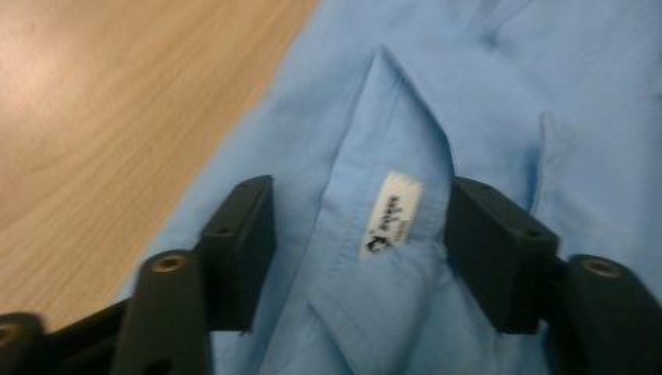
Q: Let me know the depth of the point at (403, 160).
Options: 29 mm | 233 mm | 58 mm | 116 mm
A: 116 mm
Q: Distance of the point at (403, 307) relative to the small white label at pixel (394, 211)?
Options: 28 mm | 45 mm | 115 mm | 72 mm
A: 28 mm
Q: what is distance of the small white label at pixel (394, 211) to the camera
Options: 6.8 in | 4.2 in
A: 4.2 in
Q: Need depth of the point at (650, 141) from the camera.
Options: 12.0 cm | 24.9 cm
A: 12.0 cm
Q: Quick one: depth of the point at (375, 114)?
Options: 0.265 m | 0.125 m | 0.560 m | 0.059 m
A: 0.125 m
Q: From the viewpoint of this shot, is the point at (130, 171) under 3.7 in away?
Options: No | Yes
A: No
